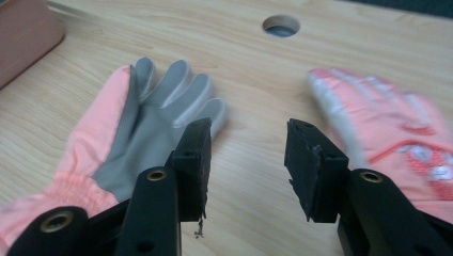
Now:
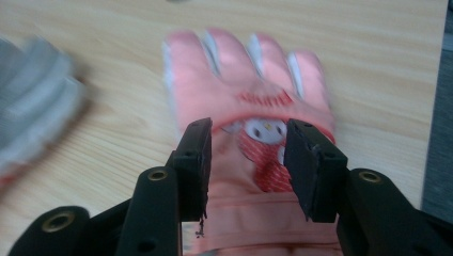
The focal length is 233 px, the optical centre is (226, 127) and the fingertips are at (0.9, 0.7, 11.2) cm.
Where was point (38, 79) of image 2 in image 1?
[191, 97]
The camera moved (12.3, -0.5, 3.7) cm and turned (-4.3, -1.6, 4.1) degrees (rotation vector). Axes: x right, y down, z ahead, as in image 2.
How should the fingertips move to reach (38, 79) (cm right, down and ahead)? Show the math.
Match in image 1: (191, 97)
Lens distortion: small
With the camera's turn undone = (191, 97) rotated by (4.3, 1.6, -4.1) degrees = (195, 82)
Parallax in x = 195 - 38 = 157 px
Pixels from centre = 195 - 226 = -31 px
Depth = (focal length · move right - pixels from centre · move ahead) / parallax = (233 · 12.3 - (-31) · 3.7) / 157 = (2865.9 - (-114.7)) / 157 = 2980.6 / 157 = 19.0 cm
Right of the camera = (x - centre x) · depth / focal length = (38 - 226) · 19.0 / 233 = -15.3 cm
Down from the camera = (y - centre y) · depth / focal length = (79 - 127) · 19.0 / 233 = -3.9 cm
From the fingertips = (right, down, depth) - fingertips = (-15.3, -3.9, 19.0) - (0.9, 0.7, 11.2) = (-16.2, -4.6, 7.8) cm
Is that point where the fingertips would close? no
